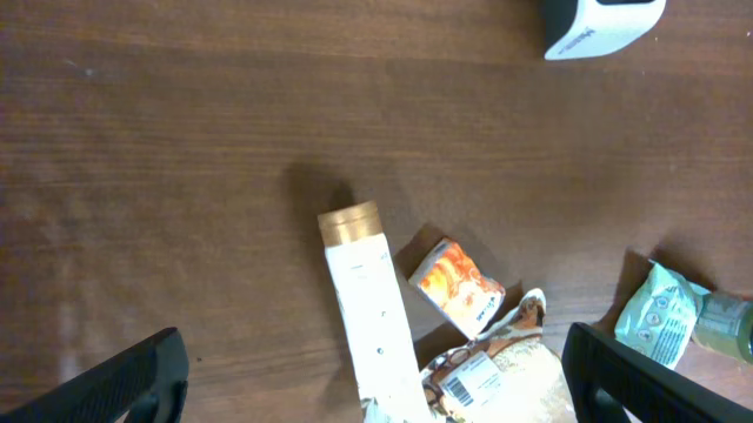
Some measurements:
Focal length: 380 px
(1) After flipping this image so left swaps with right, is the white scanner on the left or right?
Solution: Left.
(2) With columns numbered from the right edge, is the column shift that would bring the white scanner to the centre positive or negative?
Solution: Positive.
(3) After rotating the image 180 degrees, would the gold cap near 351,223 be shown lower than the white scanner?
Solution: No.
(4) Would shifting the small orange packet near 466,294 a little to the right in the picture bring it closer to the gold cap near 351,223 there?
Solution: No.
